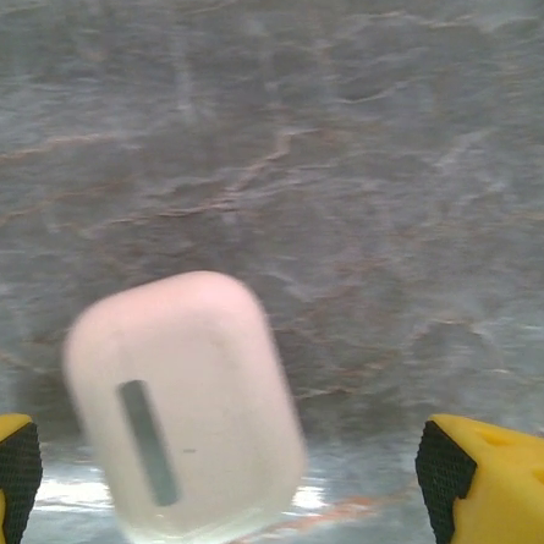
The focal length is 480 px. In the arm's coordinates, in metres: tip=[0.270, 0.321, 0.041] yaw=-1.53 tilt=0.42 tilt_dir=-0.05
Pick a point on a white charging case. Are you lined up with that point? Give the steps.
White charging case: at (175, 377)
Spot straight below the gripper: (228, 425)
Error right in the image ≈ -0.011 m
Error up in the image ≈ 0.010 m
Image right, in the arm's axes = (cos(yaw), sin(yaw)) = (cos(-1.53), sin(-1.53)) = (0.041, -0.999)
Image up, in the arm's axes = (-sin(yaw), cos(yaw)) = (0.999, 0.041)
Move = error right · image right + error up · image up = -0.011 · (0.041, -0.999) + 0.010 · (0.999, 0.041) = (0.010, 0.011) m
Target = tip + move = (0.270, 0.321) + (0.010, 0.011) = (0.280, 0.332) m
Distance to move = √(0.010² + 0.011²) = 0.015 m
Lined up (within 0.02 m)? 0.015 < 0.02, so yes
